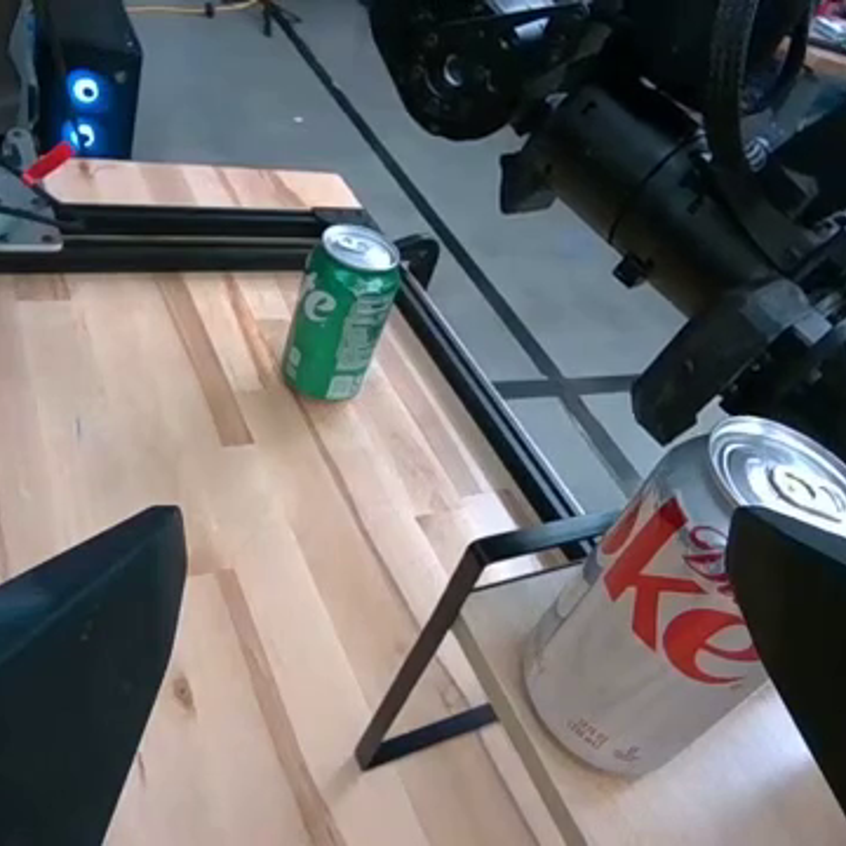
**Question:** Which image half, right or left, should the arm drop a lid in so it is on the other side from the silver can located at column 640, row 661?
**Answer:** left

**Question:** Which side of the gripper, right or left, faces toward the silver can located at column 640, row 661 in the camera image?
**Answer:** right

